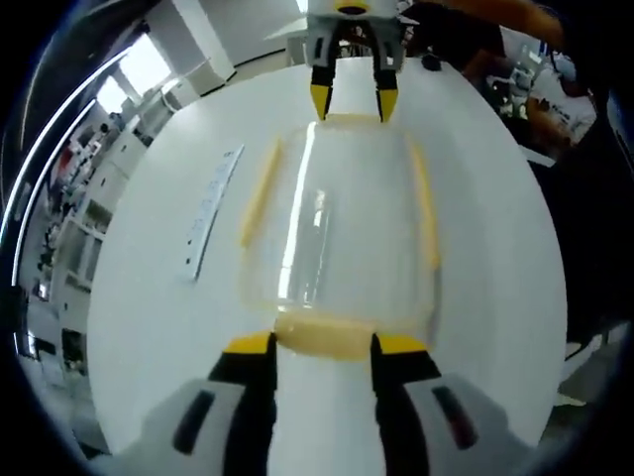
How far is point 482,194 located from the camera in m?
0.227

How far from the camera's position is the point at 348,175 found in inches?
11.30

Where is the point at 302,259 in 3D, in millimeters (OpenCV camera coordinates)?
(-21, 26, 249)

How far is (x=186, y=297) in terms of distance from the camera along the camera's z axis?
263mm

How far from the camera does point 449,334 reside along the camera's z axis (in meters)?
0.174

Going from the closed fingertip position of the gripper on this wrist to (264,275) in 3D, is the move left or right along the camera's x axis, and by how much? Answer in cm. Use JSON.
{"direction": "left", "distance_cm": 6.8}

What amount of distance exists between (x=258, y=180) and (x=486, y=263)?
352mm

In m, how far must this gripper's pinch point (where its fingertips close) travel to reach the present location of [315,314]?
0.099

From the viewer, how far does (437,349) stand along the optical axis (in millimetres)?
171

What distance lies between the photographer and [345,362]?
0.189 meters

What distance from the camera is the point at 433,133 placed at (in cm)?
29.1

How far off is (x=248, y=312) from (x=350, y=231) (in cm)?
16.1

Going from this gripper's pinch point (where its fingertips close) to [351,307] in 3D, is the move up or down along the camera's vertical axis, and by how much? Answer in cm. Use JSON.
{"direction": "down", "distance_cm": 2.5}

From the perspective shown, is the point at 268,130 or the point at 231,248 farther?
the point at 268,130

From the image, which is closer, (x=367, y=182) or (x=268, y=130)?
(x=367, y=182)

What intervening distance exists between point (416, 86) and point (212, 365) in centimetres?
67.0

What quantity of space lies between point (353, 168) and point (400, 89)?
0.940 ft

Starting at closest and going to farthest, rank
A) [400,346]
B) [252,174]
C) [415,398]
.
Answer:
[415,398] → [400,346] → [252,174]

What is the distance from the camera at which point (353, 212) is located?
26.0 cm

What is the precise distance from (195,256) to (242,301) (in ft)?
0.395

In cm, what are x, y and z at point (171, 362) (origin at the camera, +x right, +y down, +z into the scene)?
(-23.5, 19.8, 22.2)

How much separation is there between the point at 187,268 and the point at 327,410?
0.282 m

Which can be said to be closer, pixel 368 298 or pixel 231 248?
pixel 368 298

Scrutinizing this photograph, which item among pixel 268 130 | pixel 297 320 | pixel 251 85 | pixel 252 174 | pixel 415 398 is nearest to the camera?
pixel 415 398

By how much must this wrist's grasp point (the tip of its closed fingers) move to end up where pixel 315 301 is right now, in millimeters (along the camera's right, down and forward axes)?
(-3, 21, 99)

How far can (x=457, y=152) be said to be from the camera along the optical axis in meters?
0.265

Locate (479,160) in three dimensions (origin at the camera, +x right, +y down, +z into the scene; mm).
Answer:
(261, -126, 250)
